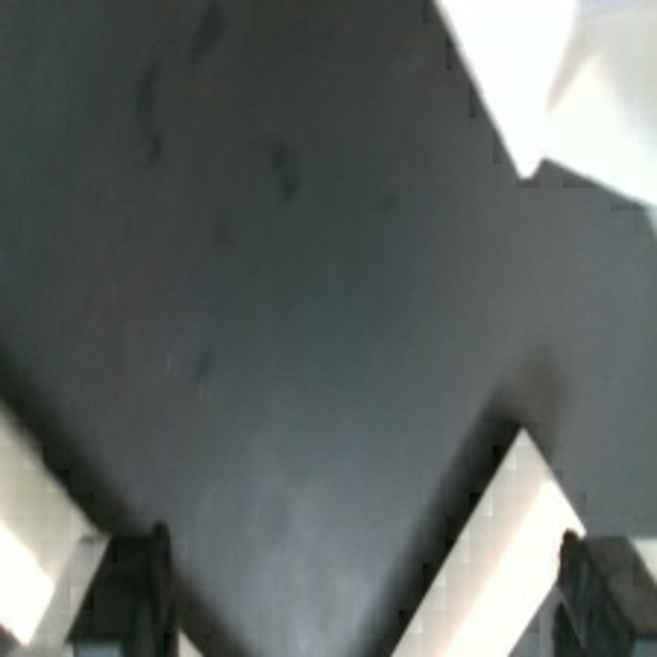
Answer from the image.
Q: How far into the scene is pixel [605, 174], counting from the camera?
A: I'd estimate 19.5 centimeters.
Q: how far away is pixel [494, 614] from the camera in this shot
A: Its depth is about 20.0 centimeters.
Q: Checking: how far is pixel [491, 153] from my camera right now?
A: 19.6 centimeters or so.
